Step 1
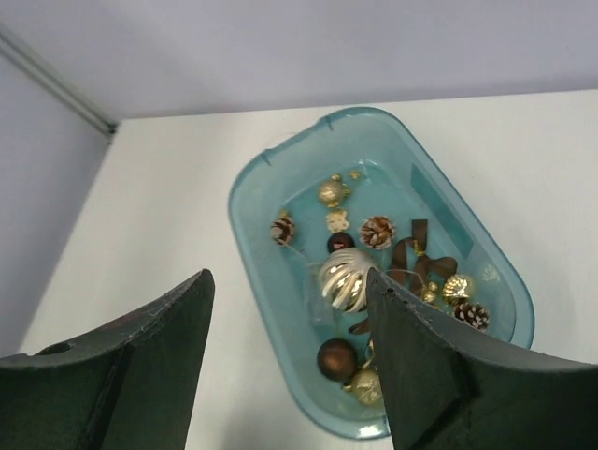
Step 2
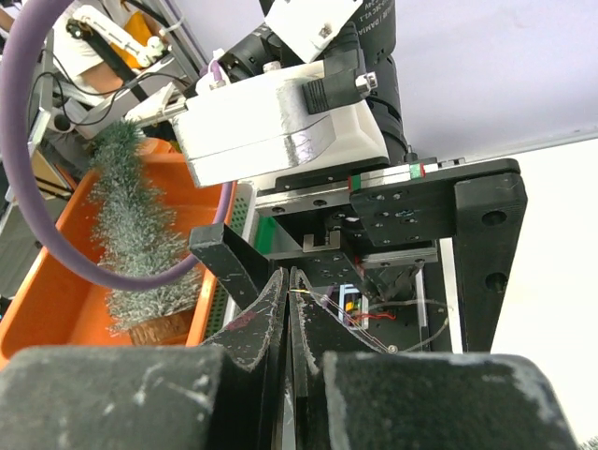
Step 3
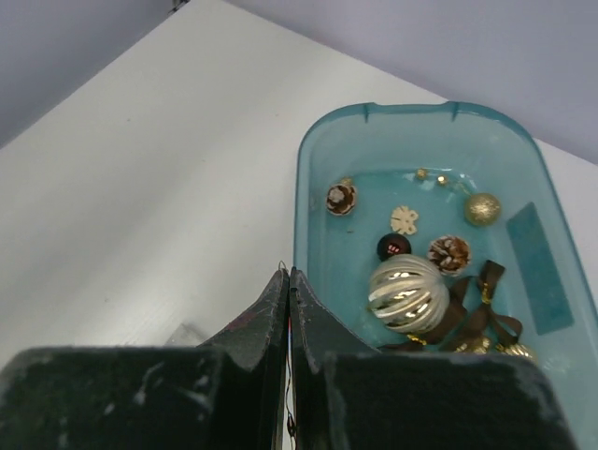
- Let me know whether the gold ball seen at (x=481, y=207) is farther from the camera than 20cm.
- yes
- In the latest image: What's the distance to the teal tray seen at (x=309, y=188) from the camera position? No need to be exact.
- 37cm
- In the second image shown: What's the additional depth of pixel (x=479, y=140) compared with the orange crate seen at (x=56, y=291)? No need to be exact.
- 12cm
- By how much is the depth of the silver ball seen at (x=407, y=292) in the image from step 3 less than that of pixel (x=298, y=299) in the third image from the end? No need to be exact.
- 16cm
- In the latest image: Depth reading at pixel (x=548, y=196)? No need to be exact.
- 35cm
